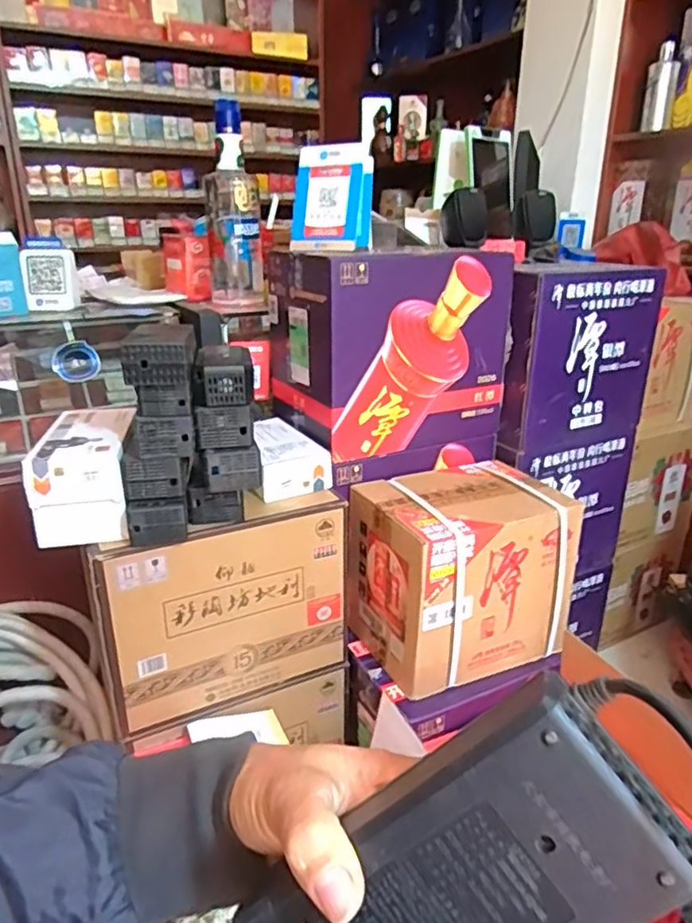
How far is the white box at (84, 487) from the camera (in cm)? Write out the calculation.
Edge pixels: (77, 410), (77, 546)
Actual size ≈ 20.4 cm
Size in the image = 546 − 410 = 136 px
Focal length ≈ 620 px
Distance from the camera = focal length × actual size ÷ size in the image = 620 × 20.4 ÷ 136 = 93.0 cm
